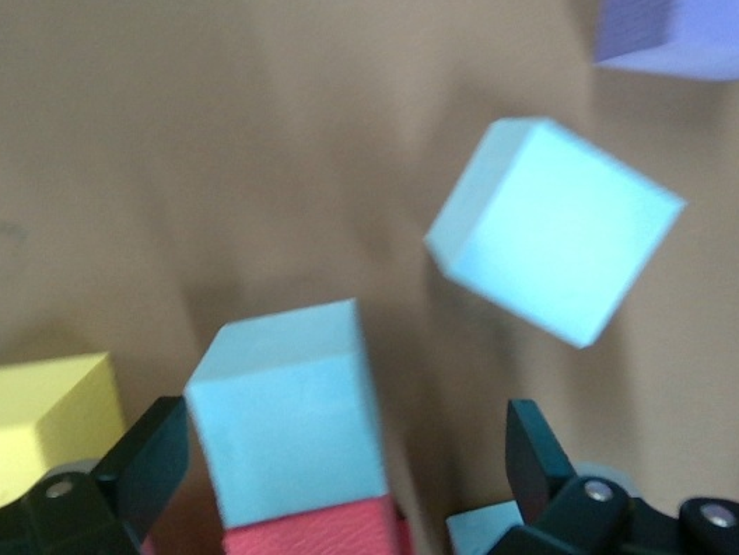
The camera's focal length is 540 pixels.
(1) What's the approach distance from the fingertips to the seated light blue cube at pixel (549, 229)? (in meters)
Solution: Estimated 0.028 meters.
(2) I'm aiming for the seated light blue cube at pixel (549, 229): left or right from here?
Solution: The seated light blue cube at pixel (549, 229)? right.
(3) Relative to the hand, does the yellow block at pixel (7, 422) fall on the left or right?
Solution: Hmm, left.
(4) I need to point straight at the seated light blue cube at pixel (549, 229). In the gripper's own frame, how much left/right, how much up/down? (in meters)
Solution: You'd move 0.068 meters to the right and 0.058 meters up.
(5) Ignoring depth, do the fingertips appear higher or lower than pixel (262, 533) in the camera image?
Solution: The fingertips are higher in the camera image.
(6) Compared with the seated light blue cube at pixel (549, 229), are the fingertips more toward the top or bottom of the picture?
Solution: The fingertips are closer to the bottom edge than the seated light blue cube at pixel (549, 229).
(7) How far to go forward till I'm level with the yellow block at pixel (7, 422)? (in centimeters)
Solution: Still 2.9 centimeters.
